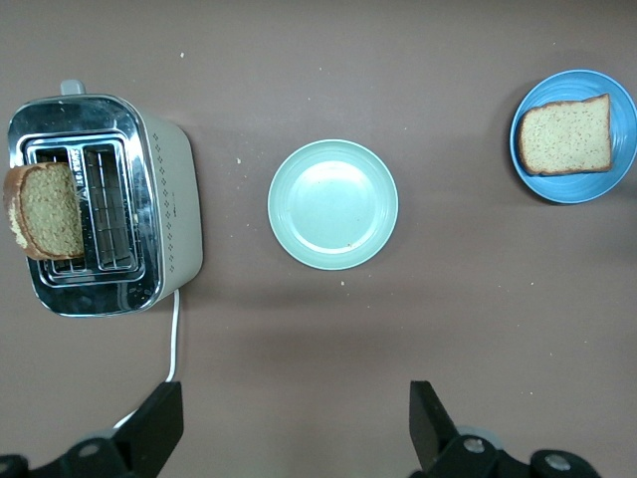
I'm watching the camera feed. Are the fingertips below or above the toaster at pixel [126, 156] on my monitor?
below
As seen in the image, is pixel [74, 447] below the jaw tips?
yes
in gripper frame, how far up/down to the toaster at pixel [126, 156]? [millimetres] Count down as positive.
-134
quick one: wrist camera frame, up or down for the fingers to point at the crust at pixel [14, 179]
up
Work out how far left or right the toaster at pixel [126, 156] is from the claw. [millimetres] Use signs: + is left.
203
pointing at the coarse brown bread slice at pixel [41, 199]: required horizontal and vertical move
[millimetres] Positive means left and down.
[283, -87]
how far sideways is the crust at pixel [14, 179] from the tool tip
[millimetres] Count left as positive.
294
